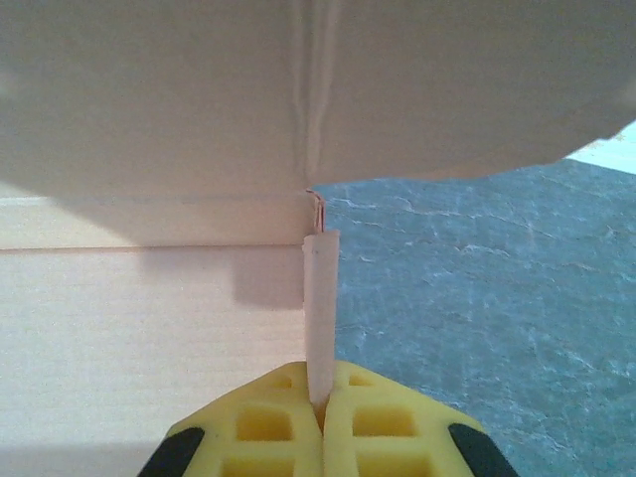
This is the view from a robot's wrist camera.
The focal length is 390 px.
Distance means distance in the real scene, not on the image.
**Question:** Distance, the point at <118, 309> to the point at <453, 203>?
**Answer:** 34.0 cm.

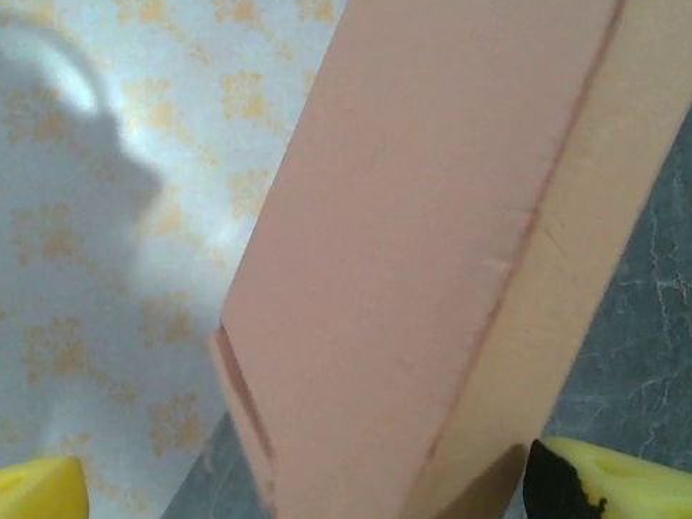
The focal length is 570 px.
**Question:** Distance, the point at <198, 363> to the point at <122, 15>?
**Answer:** 31.5 cm.

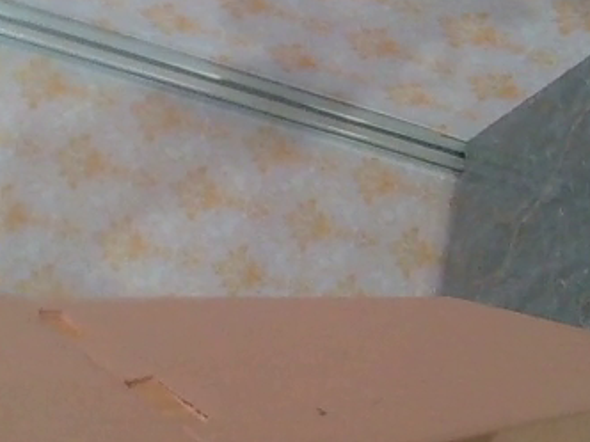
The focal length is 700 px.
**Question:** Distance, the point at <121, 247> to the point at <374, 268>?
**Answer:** 27.3 cm.

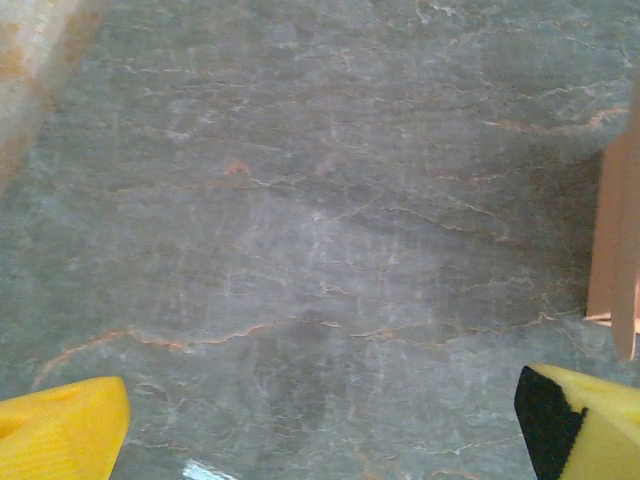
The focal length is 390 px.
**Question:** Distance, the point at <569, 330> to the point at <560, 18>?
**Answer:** 28.5 cm.

